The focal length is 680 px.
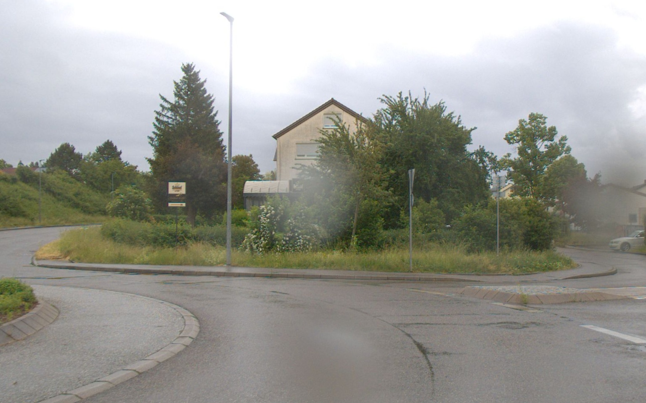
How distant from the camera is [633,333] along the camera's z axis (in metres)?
9.58

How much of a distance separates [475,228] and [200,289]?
53.9 feet

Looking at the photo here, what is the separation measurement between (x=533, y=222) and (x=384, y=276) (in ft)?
40.6

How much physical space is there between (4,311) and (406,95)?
88.7 ft

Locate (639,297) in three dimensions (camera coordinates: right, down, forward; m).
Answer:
(6.93, 2.01, 14.54)

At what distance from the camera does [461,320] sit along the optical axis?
34.0 feet

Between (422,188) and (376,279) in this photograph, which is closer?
(376,279)

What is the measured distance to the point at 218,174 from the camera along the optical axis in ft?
186

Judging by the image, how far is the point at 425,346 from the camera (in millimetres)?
8032

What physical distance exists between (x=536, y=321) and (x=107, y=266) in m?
16.7

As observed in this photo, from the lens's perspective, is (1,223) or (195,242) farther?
(1,223)

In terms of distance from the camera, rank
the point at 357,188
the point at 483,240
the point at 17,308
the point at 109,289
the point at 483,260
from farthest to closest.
the point at 483,240
the point at 357,188
the point at 483,260
the point at 109,289
the point at 17,308

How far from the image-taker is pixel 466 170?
35.7 meters

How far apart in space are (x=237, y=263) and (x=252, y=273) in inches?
85.0

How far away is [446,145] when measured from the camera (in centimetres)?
3311

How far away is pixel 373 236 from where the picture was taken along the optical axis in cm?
2781

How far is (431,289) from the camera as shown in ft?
50.6

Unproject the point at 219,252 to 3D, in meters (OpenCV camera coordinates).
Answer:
(-3.64, 1.73, 24.07)

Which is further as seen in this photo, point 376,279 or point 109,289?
point 376,279

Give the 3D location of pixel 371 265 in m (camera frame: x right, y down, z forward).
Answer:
(1.60, 1.98, 22.09)

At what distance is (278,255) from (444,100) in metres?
17.3

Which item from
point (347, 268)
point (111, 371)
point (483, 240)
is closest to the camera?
point (111, 371)

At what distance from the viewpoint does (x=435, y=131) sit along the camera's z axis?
3483 centimetres
